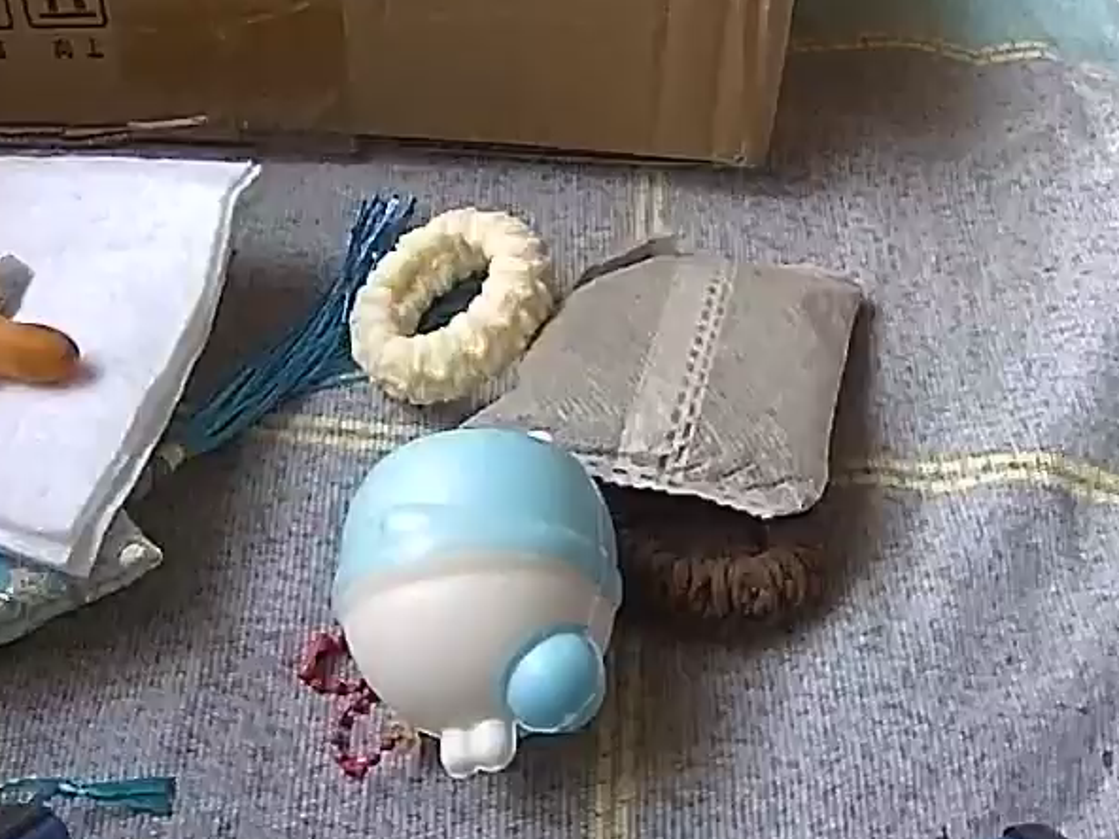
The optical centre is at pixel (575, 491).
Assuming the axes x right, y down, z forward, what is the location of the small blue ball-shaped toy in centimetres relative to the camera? (-0.8, 1.1, 20.6)
